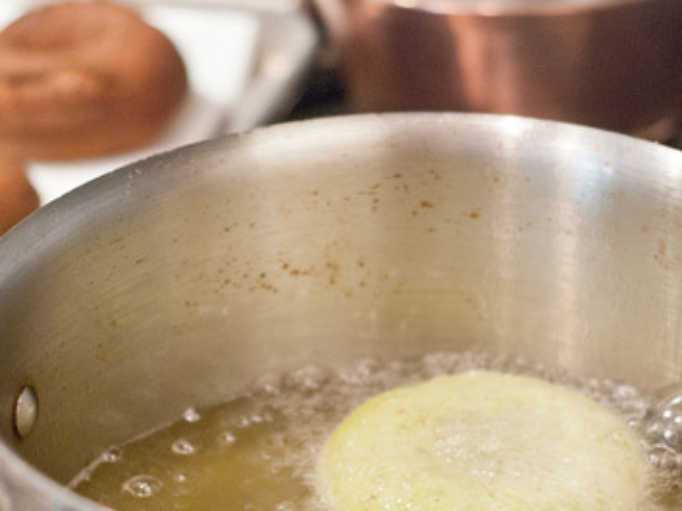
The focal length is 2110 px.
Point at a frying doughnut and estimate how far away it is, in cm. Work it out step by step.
Location: (484, 467)
Endpoints: (318, 467), (646, 467)
Size in pixels = 646 − 318 = 328 px
Physical size ≈ 8.8 cm
Distance from the camera = focal length × physical size ÷ size in pixels = 2110 × 8.8 ÷ 328 = 56.6 cm
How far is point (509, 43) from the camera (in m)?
0.707
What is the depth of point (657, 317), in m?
0.586
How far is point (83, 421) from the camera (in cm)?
58.9
